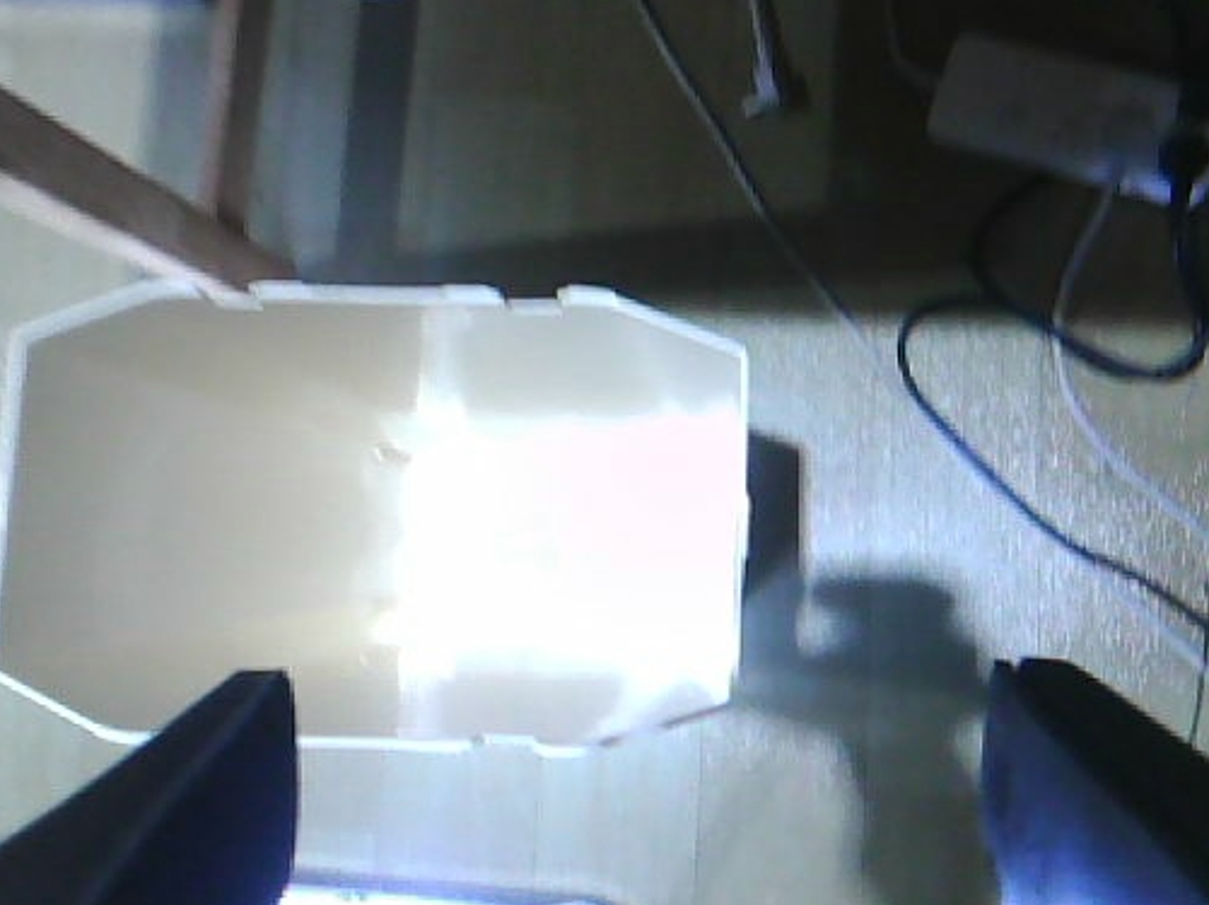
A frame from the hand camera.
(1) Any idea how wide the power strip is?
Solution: 94 millimetres
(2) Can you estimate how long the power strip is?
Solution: 179 millimetres
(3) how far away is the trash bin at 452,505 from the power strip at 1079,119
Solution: 576 millimetres
